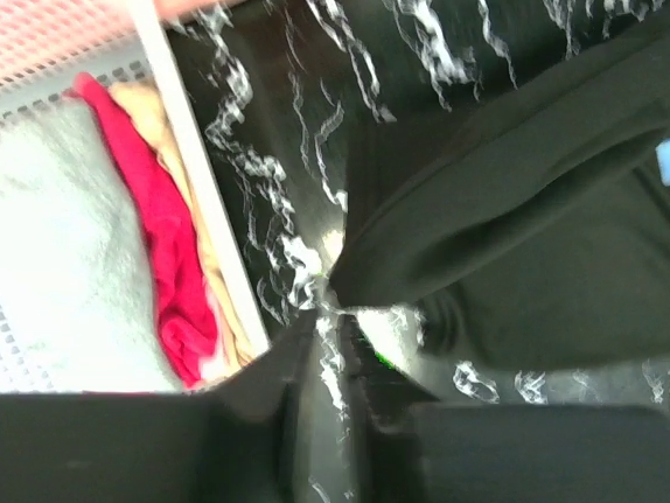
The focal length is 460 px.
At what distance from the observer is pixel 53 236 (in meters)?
0.287

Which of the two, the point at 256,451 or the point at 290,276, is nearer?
the point at 256,451

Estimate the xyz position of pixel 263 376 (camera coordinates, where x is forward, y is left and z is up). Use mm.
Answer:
(89, 14, -25)

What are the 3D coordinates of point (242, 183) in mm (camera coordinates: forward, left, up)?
(380, 77, 56)

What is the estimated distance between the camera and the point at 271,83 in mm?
361

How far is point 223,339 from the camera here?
0.289m

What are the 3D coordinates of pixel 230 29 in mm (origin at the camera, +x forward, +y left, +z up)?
(358, 82, 173)

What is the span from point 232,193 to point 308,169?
0.068 meters

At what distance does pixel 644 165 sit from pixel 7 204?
1.486ft

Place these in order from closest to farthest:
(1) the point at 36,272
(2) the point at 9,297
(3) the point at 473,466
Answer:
1. (3) the point at 473,466
2. (1) the point at 36,272
3. (2) the point at 9,297

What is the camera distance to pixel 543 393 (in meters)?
0.381

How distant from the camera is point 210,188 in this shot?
27.9cm

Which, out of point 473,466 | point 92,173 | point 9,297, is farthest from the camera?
point 9,297

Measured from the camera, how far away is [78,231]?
10.83 inches

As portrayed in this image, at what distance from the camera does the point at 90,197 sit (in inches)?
10.47

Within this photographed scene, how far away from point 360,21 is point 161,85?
161 mm

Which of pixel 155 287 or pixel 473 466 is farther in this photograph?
pixel 155 287

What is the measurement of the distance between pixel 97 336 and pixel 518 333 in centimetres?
31.6

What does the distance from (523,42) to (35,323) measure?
41.2 cm

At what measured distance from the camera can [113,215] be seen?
26.9cm

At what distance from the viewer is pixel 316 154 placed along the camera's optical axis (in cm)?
36.7

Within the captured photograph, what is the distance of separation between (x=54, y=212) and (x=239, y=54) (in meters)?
0.183

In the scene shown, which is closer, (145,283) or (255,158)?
(145,283)
